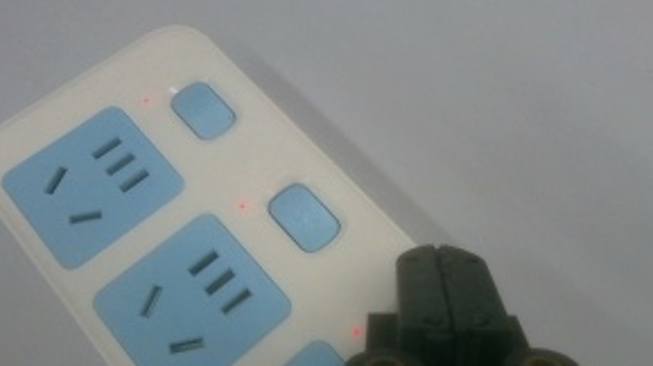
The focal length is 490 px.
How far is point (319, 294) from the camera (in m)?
0.114
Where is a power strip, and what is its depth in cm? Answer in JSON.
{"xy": [211, 247], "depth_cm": 11.7}
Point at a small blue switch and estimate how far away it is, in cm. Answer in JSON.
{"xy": [202, 109], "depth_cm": 13.0}
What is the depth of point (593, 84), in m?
0.172
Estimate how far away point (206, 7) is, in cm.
17.7
